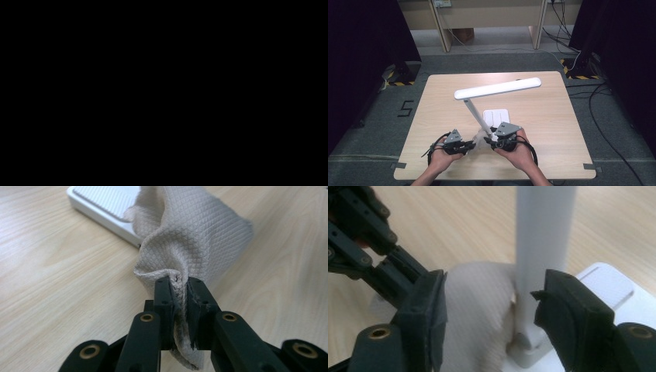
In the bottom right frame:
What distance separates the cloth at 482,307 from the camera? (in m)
0.151 m
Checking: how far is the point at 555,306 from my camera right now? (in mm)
87 mm
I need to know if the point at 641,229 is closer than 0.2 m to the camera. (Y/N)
N
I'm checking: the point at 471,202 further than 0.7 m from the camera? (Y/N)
N
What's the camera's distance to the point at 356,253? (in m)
0.150 m
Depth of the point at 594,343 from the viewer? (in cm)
7.3 cm
